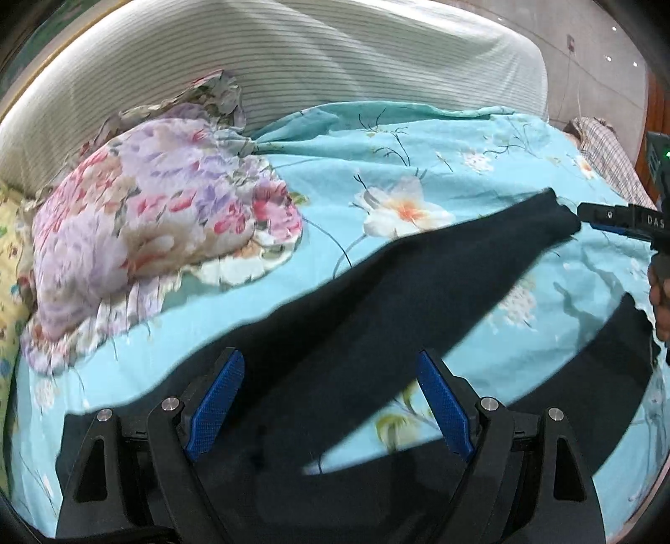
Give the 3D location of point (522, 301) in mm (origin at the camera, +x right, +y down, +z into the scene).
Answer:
(186, 21, 199)

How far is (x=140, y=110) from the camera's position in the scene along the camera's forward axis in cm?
21.6

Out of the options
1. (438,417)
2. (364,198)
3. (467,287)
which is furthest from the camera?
(364,198)

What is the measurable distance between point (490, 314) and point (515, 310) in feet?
0.095

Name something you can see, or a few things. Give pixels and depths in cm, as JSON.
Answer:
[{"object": "turquoise bedsheet", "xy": [461, 138], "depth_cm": 37.4}, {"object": "pink-and-lilac floral pillow", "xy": [147, 218], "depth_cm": 21.8}, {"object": "striped headboard cover", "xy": [314, 59], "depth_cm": 27.4}]

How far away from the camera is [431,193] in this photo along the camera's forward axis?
0.287 metres

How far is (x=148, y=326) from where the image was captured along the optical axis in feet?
0.712

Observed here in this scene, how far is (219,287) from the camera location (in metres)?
0.240

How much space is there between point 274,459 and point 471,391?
0.133 m

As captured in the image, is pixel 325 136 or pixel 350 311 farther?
pixel 325 136

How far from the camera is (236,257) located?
0.852ft

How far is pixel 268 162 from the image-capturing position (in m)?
0.308

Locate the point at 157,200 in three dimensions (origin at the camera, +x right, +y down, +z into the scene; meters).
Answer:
(-0.187, -0.086, 0.224)

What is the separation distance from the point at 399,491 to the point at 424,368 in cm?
10.0

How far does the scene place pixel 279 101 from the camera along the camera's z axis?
0.307 metres

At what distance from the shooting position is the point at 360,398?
0.165 m

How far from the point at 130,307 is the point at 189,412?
0.766ft

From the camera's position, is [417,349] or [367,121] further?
[367,121]
